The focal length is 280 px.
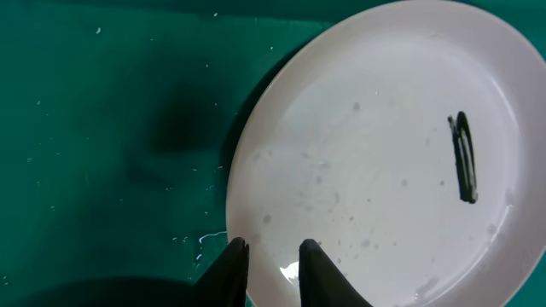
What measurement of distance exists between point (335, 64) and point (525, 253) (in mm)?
181

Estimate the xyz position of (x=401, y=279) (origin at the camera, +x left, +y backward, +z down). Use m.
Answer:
(-0.079, -0.171, 0.078)

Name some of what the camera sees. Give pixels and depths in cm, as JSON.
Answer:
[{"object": "tray", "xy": [358, 145], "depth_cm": 14.9}, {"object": "white plate", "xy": [367, 170], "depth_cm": 15.2}]

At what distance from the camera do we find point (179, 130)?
13.1 centimetres

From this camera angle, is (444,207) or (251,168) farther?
(444,207)

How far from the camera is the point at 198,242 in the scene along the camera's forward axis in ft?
0.470

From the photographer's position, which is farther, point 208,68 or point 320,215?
point 320,215

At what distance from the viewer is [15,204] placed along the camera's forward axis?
0.124 metres

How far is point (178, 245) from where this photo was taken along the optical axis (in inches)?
5.57

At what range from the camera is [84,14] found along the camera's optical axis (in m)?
0.116

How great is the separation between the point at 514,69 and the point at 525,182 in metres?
0.072

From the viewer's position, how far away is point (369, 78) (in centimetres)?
14.4

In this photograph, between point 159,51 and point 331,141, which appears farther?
point 331,141

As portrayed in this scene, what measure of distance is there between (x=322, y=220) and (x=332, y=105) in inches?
2.44

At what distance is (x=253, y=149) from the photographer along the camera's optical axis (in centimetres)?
13.8

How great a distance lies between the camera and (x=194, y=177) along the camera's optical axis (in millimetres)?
137

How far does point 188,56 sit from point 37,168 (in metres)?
0.084

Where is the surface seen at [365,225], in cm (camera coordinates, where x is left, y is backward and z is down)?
(-5.2, -15.8, 4.1)
